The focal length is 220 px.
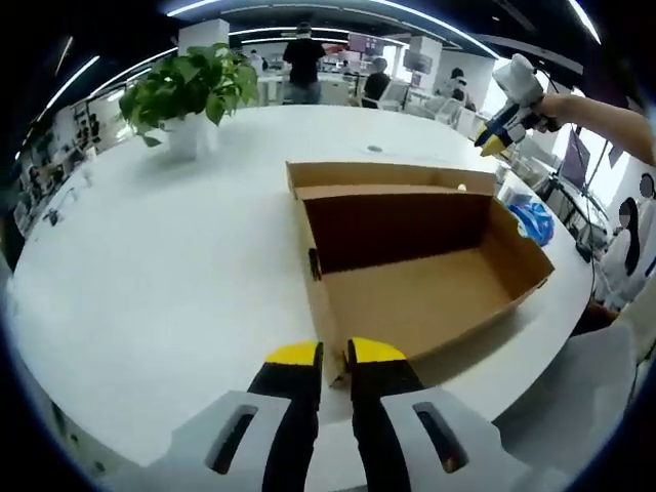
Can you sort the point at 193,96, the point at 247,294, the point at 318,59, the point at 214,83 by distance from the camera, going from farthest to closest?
1. the point at 318,59
2. the point at 214,83
3. the point at 193,96
4. the point at 247,294

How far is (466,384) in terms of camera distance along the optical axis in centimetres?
16.2

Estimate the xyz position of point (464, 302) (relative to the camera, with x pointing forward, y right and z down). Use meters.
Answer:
(0.231, 0.162, 0.074)

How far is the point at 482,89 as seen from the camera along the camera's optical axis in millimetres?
3129

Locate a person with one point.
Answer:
(625, 256)

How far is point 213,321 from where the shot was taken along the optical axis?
189 millimetres

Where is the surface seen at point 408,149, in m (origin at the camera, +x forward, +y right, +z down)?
(0.570, 0.213, -0.280)

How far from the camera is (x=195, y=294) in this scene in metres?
0.205

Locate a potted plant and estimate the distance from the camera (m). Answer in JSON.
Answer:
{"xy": [190, 92], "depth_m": 0.282}

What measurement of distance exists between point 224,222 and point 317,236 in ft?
0.518

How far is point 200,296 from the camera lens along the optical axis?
20.5 cm

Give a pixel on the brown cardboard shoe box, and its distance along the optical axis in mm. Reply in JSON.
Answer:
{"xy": [431, 287], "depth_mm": 244}

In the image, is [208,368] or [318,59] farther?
[318,59]

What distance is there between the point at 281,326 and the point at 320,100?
3.079m

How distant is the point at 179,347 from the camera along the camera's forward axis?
160 millimetres

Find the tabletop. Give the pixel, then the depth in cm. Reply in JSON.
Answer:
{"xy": [154, 267], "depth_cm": 21.9}

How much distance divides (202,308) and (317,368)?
0.180 meters

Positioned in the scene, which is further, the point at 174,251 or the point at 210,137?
the point at 210,137

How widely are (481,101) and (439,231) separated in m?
5.438

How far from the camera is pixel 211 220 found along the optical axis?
288mm

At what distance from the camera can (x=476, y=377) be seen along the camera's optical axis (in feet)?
0.546
